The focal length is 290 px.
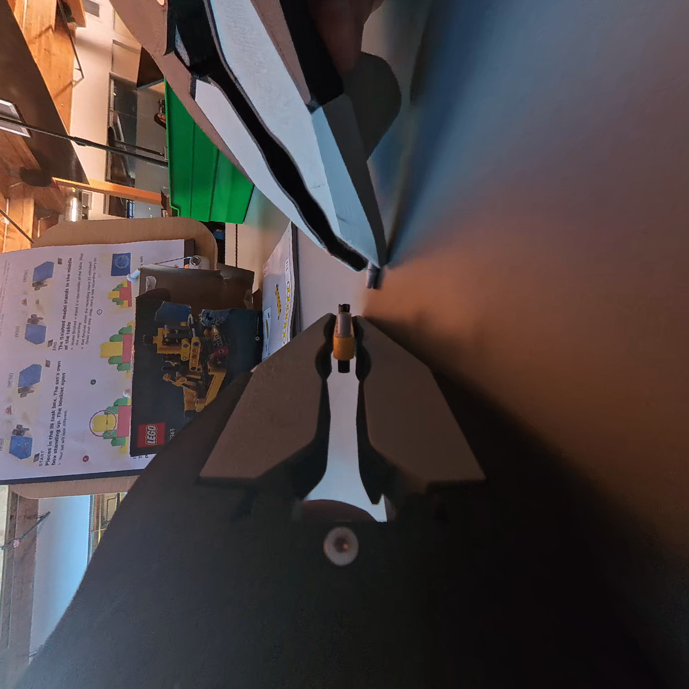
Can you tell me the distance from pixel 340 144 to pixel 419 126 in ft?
0.151

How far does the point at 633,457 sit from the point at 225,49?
157 millimetres

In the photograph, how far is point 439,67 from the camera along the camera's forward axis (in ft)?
0.360

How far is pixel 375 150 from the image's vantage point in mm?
146

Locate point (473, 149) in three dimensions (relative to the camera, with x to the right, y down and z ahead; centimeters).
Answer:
(4.3, -6.5, 9.6)

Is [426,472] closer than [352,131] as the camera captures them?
Yes

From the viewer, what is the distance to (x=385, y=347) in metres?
0.106

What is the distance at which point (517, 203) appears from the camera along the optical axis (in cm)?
8.3

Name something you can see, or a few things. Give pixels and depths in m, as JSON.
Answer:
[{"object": "yellow beam", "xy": [342, 345], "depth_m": 0.107}]

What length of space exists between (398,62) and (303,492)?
0.589 feet

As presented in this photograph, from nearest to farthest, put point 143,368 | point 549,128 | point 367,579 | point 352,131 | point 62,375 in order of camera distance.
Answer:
point 367,579
point 549,128
point 352,131
point 143,368
point 62,375

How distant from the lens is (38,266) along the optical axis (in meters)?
0.369

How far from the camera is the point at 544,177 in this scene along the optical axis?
7.7 centimetres

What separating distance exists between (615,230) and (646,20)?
0.140 ft

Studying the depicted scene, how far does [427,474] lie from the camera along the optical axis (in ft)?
0.214

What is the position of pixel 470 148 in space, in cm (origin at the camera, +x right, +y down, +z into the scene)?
(4.3, -6.6, 9.7)

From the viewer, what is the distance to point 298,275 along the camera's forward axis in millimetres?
241
